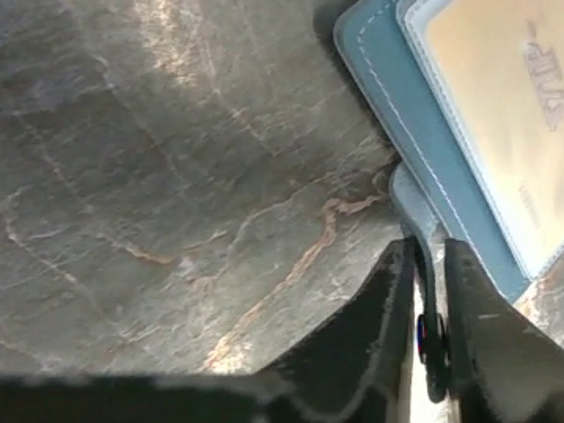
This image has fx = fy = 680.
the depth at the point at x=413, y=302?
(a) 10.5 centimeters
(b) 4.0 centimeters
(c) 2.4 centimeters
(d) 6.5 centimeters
a

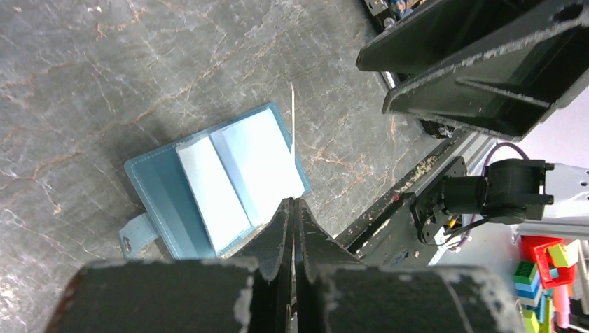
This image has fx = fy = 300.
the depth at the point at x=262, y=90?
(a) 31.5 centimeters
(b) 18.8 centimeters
a

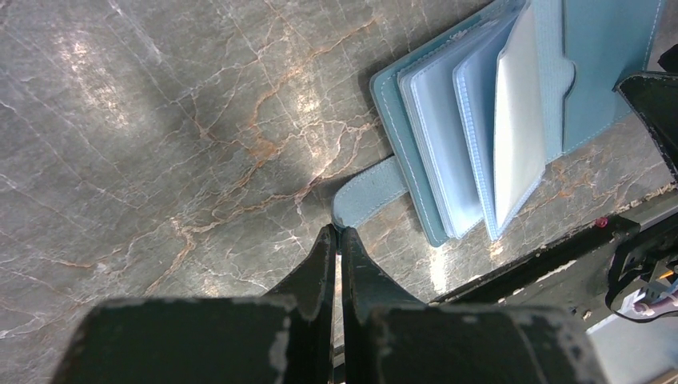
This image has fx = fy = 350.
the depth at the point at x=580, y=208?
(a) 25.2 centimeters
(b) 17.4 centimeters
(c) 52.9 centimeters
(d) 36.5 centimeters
a

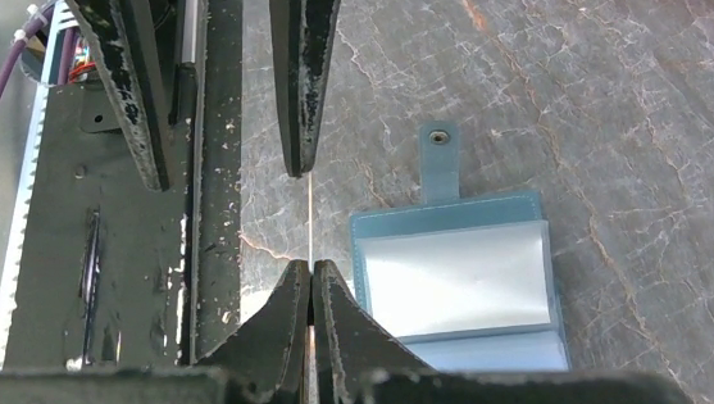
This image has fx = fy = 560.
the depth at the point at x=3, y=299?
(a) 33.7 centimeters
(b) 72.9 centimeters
a

